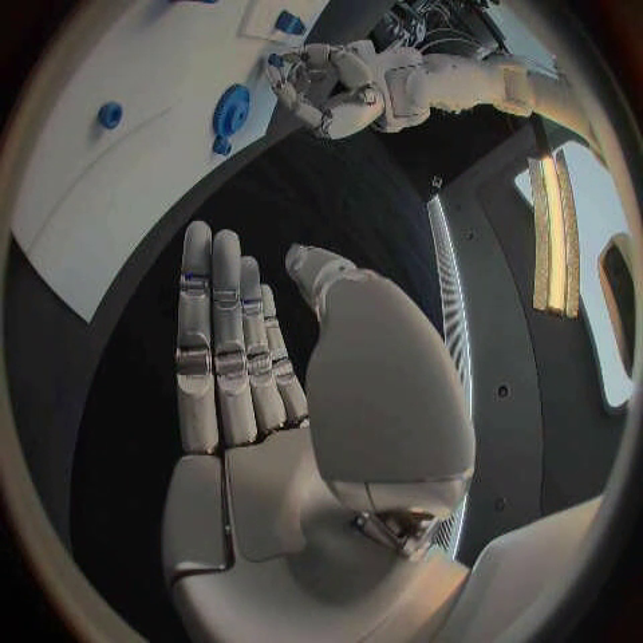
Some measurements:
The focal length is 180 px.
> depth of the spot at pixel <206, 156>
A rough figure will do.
approx. 7 in
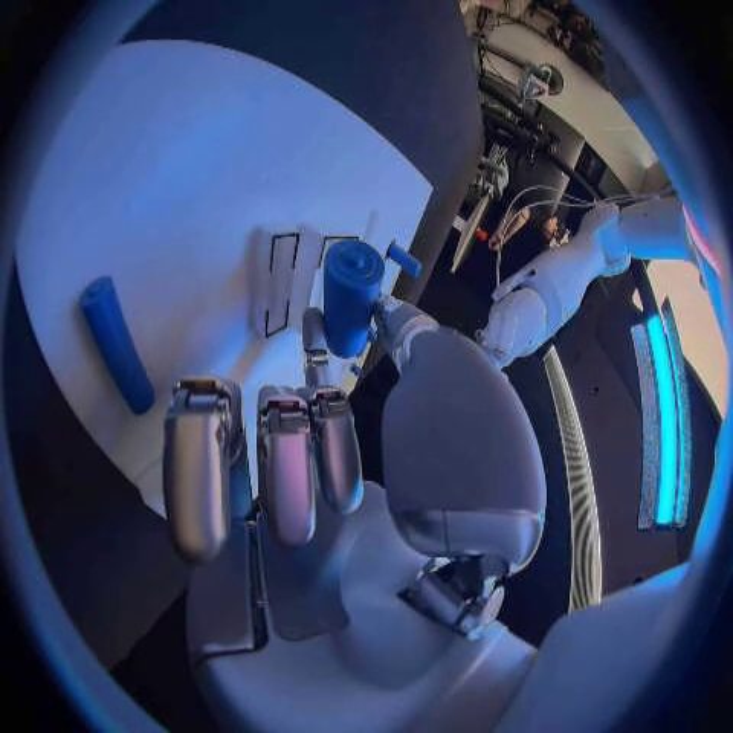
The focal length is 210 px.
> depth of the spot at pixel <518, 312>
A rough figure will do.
approx. 11 in
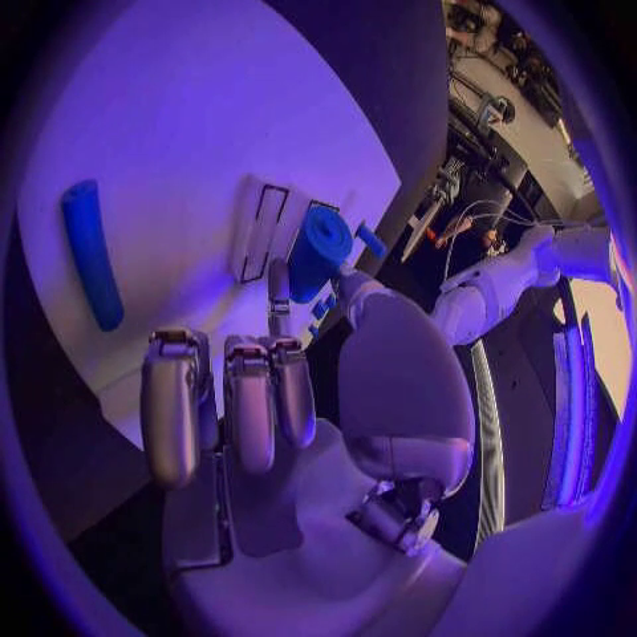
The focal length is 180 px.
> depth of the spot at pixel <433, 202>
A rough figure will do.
approx. 48 in
